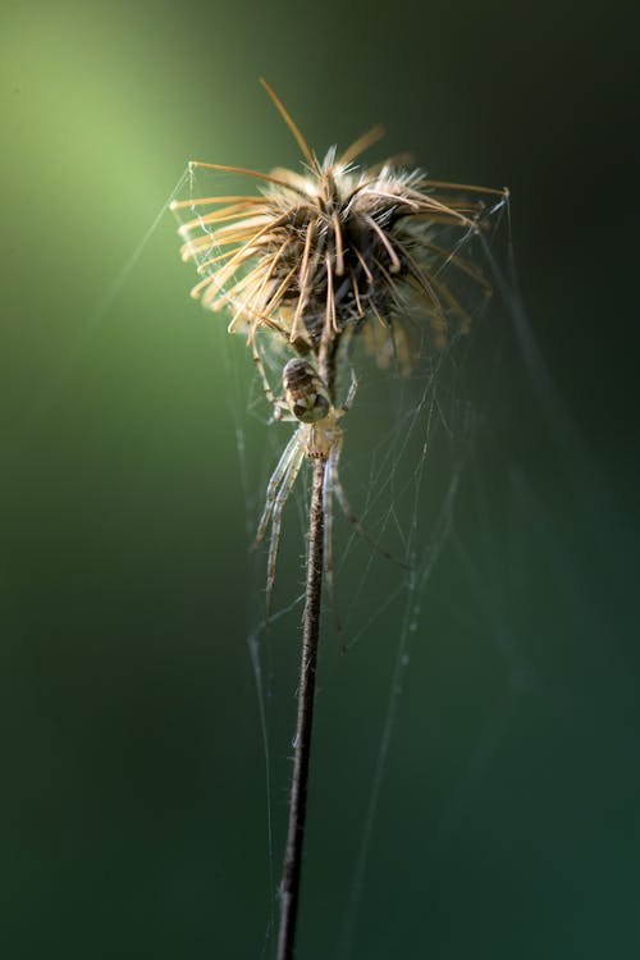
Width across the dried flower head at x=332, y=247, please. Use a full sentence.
The dried flower head at x=332, y=247 measures 1.7 centimeters across.
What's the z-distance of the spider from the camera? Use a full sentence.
In this image, the depth of the spider is roughly 5.5 centimeters.
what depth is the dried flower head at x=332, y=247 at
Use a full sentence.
The dried flower head at x=332, y=247 has a depth from the camera of 4.8 centimeters.
